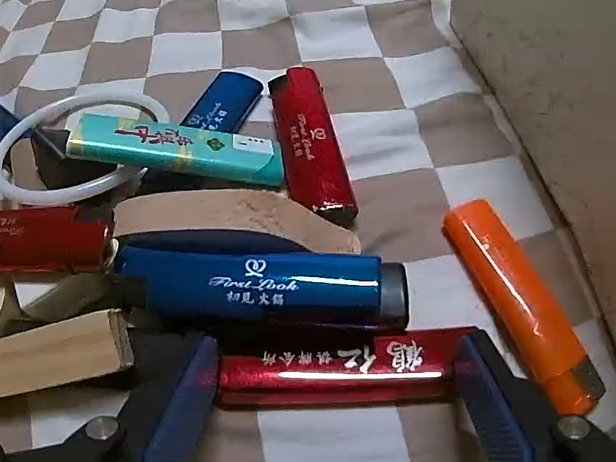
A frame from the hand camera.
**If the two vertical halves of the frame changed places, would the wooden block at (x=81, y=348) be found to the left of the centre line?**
no

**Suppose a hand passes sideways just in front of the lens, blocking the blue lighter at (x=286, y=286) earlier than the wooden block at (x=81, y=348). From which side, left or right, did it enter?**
right

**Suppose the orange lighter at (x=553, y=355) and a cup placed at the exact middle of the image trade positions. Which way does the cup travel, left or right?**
right

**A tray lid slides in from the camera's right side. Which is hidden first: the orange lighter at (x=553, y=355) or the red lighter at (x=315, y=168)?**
the orange lighter

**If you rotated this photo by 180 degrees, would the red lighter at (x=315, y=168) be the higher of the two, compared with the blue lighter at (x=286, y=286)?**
no

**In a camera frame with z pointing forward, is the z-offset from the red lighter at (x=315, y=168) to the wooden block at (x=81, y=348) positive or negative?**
negative

